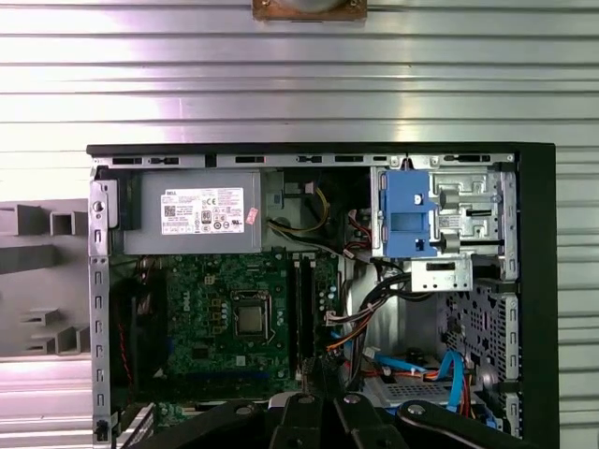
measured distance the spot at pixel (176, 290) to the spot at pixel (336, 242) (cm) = 22.2
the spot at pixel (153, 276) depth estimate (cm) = 44.0
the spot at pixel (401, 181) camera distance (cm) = 34.6
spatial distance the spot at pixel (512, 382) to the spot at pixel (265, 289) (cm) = 29.5
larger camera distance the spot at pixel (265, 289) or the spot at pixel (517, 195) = spot at pixel (265, 289)
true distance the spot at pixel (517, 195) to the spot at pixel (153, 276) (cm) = 40.2
